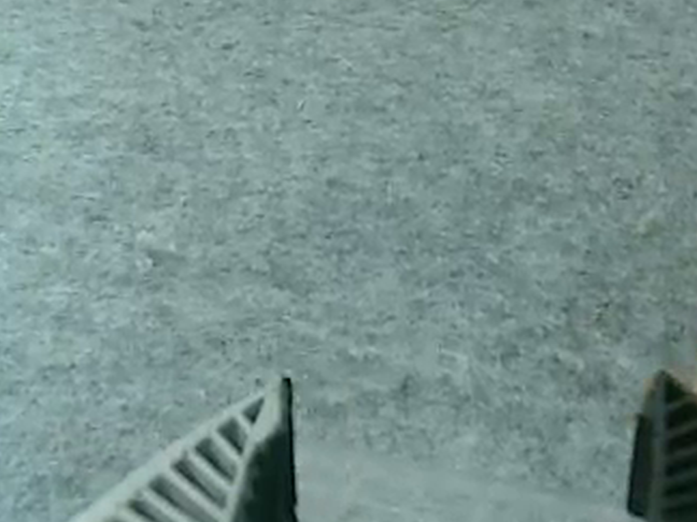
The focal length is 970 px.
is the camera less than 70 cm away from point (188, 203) Yes.
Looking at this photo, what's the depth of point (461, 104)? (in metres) 0.365 m.
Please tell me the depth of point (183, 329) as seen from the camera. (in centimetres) 28.3 cm.
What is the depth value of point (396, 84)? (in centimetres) 37.2 cm.
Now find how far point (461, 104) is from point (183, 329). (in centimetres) 14.6 cm.
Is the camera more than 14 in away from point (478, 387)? No.
